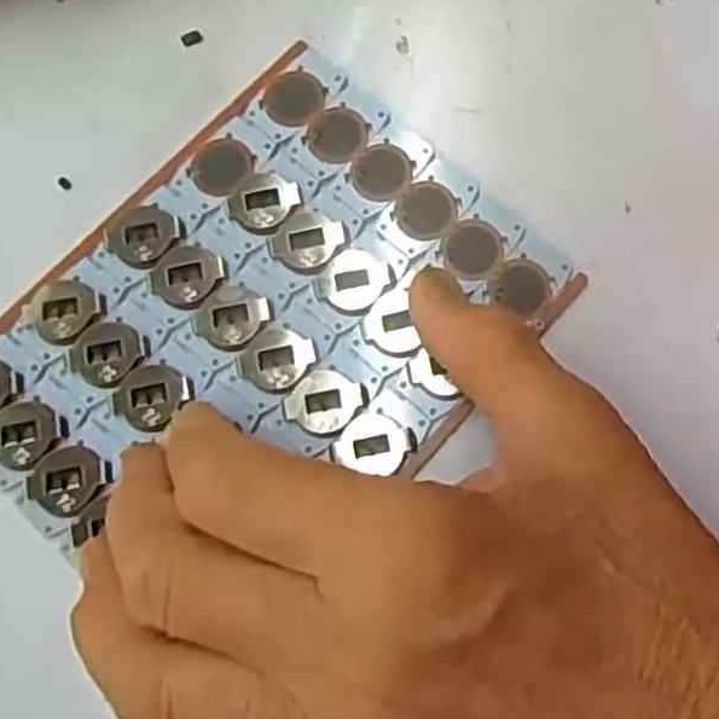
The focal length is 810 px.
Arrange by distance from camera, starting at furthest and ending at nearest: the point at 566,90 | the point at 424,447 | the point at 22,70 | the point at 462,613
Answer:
the point at 22,70, the point at 566,90, the point at 424,447, the point at 462,613

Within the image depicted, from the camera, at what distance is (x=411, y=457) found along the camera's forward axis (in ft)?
0.72

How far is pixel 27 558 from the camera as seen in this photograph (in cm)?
23.3

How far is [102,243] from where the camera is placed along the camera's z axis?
0.817 feet

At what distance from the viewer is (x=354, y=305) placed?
23.0cm

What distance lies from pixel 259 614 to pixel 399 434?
0.217 feet

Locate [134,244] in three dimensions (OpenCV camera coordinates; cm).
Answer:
(-6.2, -3.3, 24.4)

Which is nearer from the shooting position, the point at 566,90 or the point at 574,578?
the point at 574,578

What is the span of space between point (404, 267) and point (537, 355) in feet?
0.18

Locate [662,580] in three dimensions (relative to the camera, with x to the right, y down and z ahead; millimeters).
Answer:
(63, 46, 163)

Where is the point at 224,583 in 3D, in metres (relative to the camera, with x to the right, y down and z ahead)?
(-0.027, 0.046, 0.176)

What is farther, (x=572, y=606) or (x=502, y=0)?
(x=502, y=0)

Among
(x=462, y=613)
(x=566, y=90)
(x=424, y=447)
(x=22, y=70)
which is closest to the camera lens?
(x=462, y=613)

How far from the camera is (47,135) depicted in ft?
0.86

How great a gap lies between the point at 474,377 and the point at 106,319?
0.11 m

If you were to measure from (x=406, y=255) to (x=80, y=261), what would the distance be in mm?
94

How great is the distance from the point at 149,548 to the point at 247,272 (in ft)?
0.28

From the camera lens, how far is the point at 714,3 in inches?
9.43

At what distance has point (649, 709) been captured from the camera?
0.529 feet

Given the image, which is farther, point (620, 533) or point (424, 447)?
point (424, 447)

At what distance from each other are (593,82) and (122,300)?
155 millimetres

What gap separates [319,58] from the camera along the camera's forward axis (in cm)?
25.2

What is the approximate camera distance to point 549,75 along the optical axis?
0.25m
